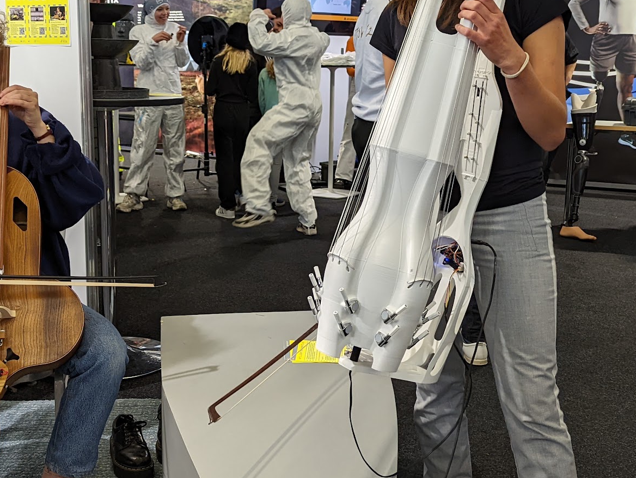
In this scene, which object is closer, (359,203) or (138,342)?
(359,203)

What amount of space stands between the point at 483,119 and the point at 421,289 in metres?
0.28

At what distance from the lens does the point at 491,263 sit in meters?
1.33

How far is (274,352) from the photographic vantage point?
1681mm

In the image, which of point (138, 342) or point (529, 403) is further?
point (138, 342)

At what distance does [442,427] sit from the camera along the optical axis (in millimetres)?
1556

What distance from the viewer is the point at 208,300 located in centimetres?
359

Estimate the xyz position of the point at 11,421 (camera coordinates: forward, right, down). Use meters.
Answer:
(2.27, -0.94, 0.56)

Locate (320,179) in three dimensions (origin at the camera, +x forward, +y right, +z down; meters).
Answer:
(7.25, 0.02, -0.59)

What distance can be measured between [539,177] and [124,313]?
8.17ft

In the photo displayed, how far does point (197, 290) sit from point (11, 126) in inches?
82.9

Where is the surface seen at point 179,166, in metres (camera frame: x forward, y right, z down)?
(6.12, -1.16, -0.61)

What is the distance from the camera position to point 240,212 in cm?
564

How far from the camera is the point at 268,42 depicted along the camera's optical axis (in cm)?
494

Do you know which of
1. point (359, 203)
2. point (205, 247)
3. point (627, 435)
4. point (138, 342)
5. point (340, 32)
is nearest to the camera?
point (359, 203)

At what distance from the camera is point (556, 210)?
6.01 m

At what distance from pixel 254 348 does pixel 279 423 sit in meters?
0.30

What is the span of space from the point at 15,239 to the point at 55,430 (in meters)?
0.44

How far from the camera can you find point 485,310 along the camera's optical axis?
1351 millimetres

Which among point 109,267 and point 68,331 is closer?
point 68,331

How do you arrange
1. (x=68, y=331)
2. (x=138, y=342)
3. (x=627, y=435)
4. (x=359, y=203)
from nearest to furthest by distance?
1. (x=359, y=203)
2. (x=68, y=331)
3. (x=627, y=435)
4. (x=138, y=342)

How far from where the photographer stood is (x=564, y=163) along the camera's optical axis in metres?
7.35

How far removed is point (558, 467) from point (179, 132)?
17.2ft
